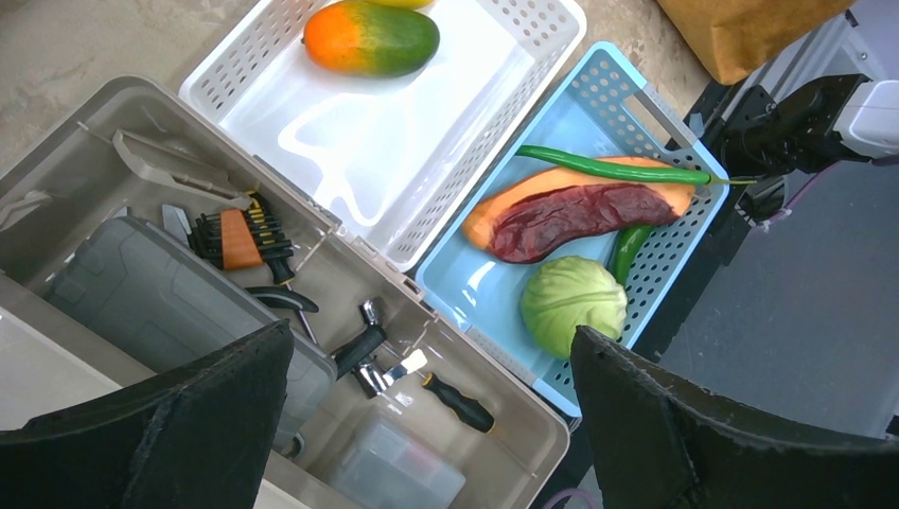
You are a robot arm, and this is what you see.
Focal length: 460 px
- Does the TCP fall short of the toolbox at (70, 186) after 30 cm along its heading? (yes/no)
- No
- hmm, the blue basket at (585, 122)... left of my hand or right?
- Easy: right.
- Would a move to the left bring the gripper in line with the green cabbage at (573, 296)? (yes/no)
- No
- how far in front of the tool tip is the blue basket at (585, 122), along the approach
- About 37.1 cm, forward only.
